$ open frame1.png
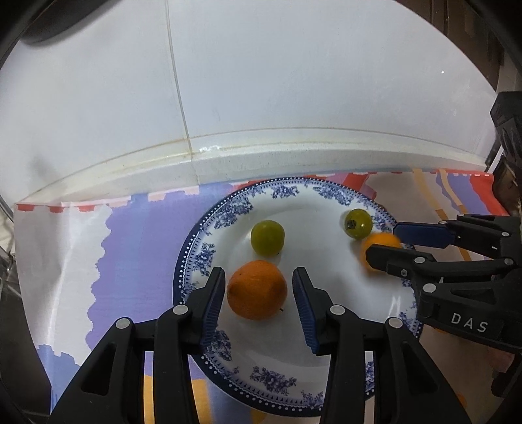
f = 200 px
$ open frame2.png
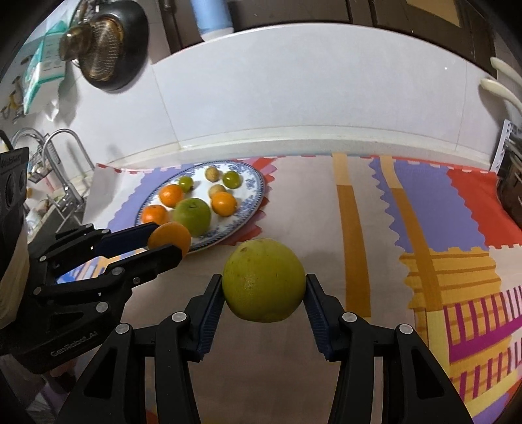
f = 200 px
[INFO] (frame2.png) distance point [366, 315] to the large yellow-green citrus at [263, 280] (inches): 4.9
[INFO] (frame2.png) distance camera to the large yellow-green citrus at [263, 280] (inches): 3.6
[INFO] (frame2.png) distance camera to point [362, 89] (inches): 9.3
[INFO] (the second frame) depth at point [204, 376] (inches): 5.3
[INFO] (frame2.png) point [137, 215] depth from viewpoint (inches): 11.4
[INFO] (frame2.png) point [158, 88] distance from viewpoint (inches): 11.2
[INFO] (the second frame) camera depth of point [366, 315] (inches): 5.9
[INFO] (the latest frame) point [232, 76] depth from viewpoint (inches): 10.3
